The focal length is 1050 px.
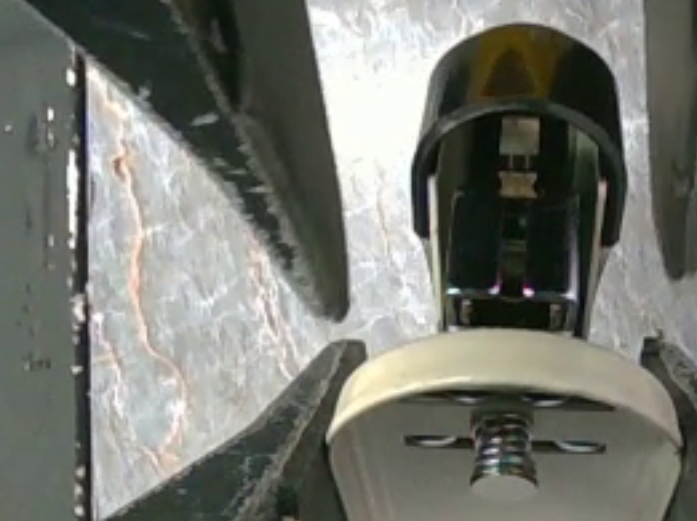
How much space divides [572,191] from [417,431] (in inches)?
1.52

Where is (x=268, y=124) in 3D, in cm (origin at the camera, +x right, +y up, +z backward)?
(-0.9, 1.6, -12.7)

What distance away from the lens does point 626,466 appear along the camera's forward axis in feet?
0.35

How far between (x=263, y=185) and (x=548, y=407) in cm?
4.9

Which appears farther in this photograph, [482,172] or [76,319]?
[76,319]

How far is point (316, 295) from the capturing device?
6.04 inches

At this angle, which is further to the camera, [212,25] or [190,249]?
[190,249]

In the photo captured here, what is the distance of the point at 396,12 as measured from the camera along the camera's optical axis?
1.064ft

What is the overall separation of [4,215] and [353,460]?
0.920 feet

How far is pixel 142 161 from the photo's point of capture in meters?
0.35

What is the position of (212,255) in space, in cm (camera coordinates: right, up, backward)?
(-4.1, 0.2, -33.9)

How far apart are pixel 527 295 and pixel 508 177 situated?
16 millimetres

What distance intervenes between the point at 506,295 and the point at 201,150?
39 mm

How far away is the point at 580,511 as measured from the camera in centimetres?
11.6

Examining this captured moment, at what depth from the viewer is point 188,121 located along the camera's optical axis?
121mm

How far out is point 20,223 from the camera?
0.36 meters

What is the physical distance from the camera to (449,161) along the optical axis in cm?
12.7

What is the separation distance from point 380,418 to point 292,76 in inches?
2.21

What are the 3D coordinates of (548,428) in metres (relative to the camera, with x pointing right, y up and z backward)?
(0.020, -0.017, -0.102)

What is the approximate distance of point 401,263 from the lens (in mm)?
317

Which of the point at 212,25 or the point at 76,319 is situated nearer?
the point at 212,25
